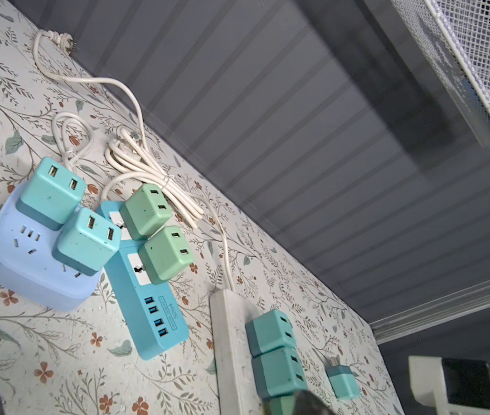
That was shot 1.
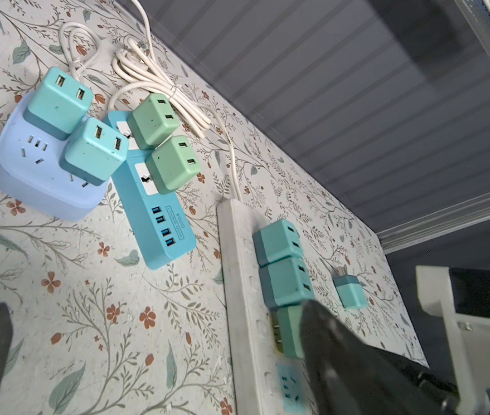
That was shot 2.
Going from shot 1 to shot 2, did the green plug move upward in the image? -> yes
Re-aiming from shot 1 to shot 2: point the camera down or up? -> down
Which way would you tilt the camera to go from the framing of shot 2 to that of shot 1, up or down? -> up
